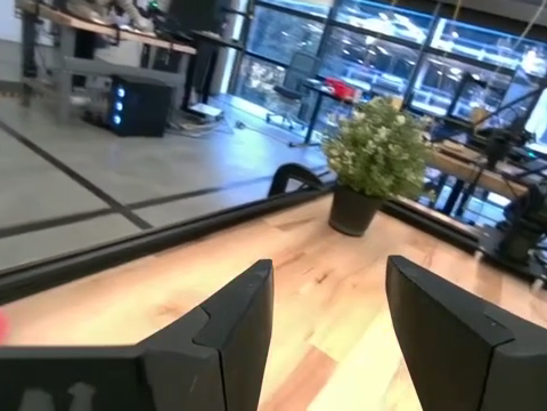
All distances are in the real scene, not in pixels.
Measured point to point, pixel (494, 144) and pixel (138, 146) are 2.63m apart.
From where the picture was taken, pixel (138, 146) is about 3.15m away.
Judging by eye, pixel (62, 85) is 2.89m from the camera.
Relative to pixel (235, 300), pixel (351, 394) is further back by 0.23m.
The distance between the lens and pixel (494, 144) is 2.00m.
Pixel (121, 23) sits 3.02m from the camera.
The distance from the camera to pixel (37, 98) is 3.52m.
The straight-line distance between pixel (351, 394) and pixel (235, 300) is 0.28m.
